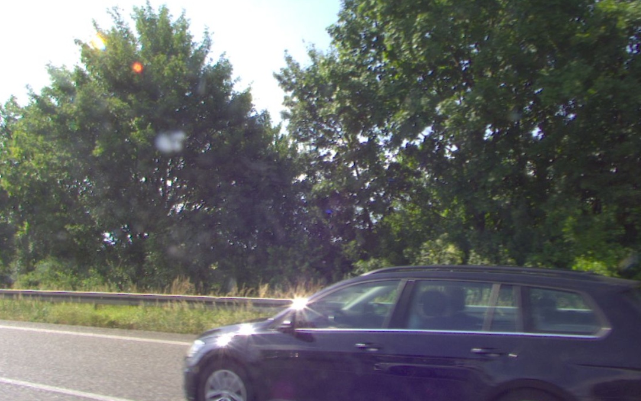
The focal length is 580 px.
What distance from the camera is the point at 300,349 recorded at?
15.3 ft

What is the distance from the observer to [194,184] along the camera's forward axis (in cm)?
1930

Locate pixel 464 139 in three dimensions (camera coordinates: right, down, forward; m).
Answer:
(3.57, -1.42, 14.69)

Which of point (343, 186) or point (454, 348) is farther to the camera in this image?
point (343, 186)

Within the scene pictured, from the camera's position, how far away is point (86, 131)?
1975 centimetres

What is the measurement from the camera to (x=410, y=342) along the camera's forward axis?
14.2ft

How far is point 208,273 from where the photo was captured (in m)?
17.3

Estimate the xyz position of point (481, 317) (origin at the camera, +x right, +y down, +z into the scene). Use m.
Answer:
(1.49, 1.05, 5.35)

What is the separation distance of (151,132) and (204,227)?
148 inches

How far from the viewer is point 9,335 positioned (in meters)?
12.2

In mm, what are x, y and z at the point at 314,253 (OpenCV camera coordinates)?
(-157, 1348, 15260)

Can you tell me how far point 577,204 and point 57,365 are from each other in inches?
429

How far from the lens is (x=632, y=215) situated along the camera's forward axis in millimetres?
12790

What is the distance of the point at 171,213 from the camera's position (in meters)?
19.9

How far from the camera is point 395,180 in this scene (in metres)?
18.4

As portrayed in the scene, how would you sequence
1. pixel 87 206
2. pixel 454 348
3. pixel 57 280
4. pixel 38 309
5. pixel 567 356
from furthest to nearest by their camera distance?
pixel 87 206, pixel 57 280, pixel 38 309, pixel 454 348, pixel 567 356

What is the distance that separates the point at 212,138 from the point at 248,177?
2.92 metres

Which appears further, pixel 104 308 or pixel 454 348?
pixel 104 308

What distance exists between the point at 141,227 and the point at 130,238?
3.93 ft

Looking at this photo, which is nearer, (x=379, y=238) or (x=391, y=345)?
(x=391, y=345)

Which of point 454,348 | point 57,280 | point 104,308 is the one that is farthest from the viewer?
point 57,280

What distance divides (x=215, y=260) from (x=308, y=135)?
15.0 feet

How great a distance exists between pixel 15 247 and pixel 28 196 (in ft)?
10.2
